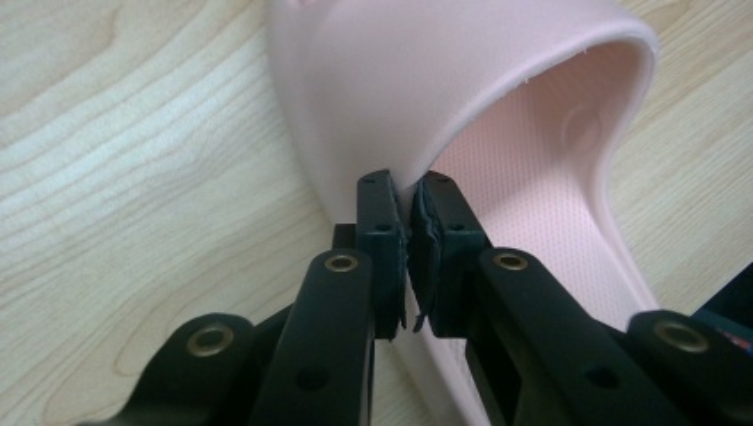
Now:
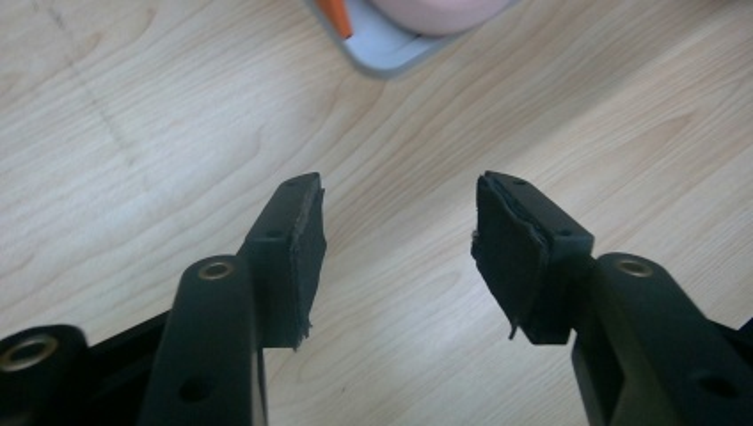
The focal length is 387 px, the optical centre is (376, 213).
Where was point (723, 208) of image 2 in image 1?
[730, 117]
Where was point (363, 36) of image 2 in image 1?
out of view
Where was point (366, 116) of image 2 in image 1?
out of view
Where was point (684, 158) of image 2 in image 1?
[682, 55]
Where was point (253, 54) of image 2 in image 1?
out of view
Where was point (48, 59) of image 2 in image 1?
out of view
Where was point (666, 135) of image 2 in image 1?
[660, 25]
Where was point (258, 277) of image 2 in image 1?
on the gripper
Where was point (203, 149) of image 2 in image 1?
[32, 38]
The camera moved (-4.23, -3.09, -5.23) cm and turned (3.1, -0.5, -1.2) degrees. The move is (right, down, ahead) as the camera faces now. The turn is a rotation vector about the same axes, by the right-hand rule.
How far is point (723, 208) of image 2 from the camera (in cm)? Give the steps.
In image 1: (730, 117)
Lens distortion: small
With the camera's turn undone = (730, 117) rotated by (-3.1, 0.5, 1.2) degrees = (734, 146)
Shift in y = 146 − 208 = -62 px
Pixels from centre = 146 − 213 = -67 px
Depth = (focal length × move down − pixels from centre × move ahead) ÷ shift = (387 × (-3.09) − (-67) × (-5.23)) ÷ (-62) = (-1195.83 − 350.41) ÷ (-62) = -1546.24 ÷ (-62) = 24.9 cm
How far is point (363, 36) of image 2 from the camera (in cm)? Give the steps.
In image 1: out of view, so can't triangulate
Depth ≈ 22.9 cm
